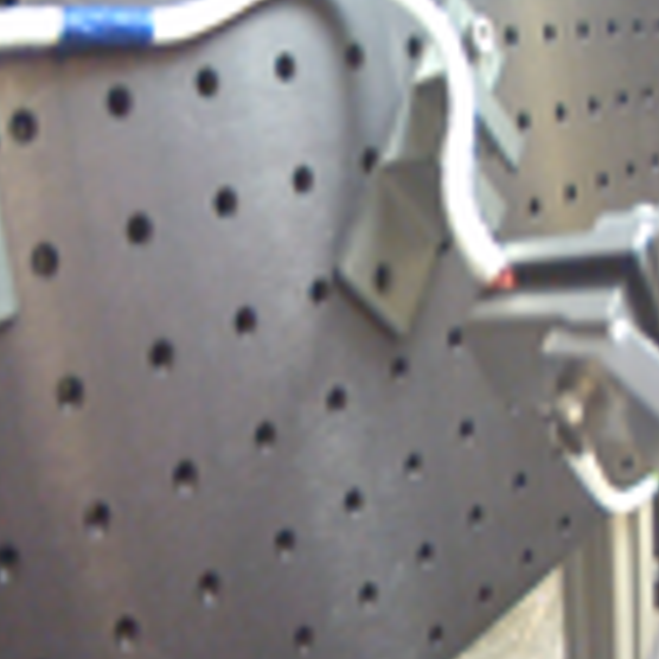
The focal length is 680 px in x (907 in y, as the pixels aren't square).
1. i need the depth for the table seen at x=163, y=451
Its depth is about 16.6 centimetres.
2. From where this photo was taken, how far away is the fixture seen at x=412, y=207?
Roughly 20.5 centimetres.
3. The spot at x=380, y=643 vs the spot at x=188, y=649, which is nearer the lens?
The spot at x=188, y=649 sits closer.
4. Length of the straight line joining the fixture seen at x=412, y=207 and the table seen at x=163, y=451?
Around 9.3 centimetres.
